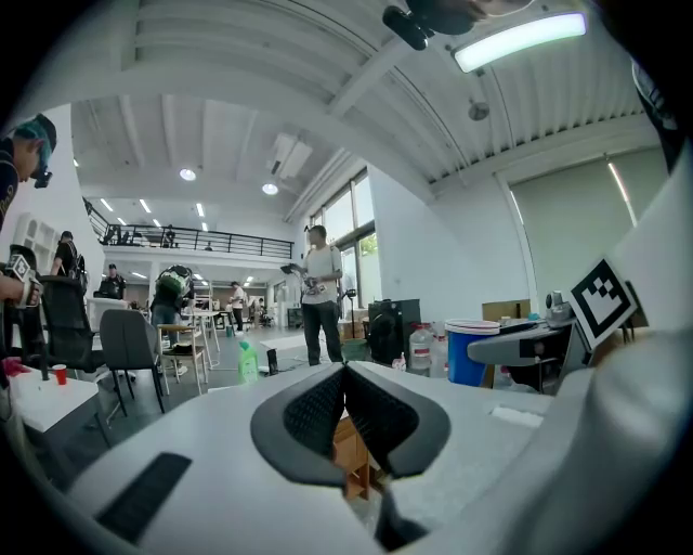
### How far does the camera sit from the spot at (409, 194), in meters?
That's 2.62 m.

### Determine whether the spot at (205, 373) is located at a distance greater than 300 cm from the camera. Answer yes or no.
no

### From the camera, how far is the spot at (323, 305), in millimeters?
It's 1867 mm away.

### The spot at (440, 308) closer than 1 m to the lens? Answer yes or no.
no

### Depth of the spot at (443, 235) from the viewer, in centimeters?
I'd say 220 cm.

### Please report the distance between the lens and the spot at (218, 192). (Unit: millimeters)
4717 mm.

